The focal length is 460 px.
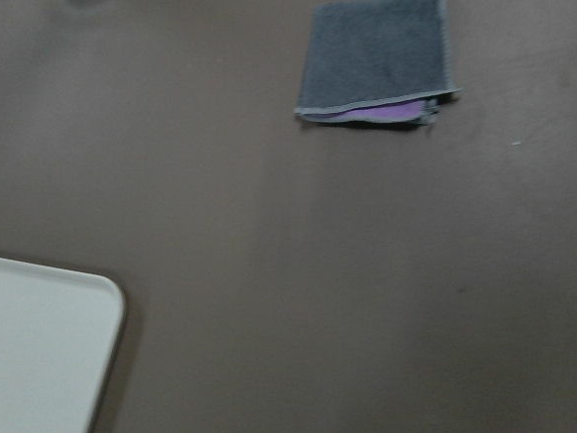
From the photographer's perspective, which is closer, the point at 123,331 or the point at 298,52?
the point at 123,331

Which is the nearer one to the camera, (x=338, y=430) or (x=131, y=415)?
(x=338, y=430)

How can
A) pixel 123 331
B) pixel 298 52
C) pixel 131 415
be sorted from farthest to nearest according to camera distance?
pixel 298 52, pixel 123 331, pixel 131 415

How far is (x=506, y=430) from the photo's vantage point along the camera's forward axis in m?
0.30

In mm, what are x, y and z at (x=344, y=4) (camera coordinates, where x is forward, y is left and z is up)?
(432, -53, 199)

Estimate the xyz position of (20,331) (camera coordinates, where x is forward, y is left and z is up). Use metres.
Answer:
(0.434, 0.254, -0.109)

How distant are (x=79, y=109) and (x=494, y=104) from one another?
1.372 feet

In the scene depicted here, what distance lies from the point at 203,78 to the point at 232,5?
90mm

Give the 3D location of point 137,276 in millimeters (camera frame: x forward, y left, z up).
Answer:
(417, 138, -55)

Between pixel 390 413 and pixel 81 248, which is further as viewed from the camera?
pixel 81 248

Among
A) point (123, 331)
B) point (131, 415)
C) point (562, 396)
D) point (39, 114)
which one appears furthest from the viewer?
point (39, 114)

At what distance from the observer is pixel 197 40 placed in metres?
0.49

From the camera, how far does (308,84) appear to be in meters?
0.41

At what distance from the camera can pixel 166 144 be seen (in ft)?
1.49

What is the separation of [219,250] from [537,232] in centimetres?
25.3

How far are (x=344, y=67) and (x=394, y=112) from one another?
6.4cm

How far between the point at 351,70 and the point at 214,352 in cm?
26.9

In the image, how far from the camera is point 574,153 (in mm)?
342

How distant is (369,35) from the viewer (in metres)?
0.41

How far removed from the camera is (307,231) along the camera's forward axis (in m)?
0.38

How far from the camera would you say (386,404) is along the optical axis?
32.5 centimetres

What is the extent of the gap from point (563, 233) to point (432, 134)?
124 mm

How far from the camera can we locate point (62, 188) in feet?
1.56
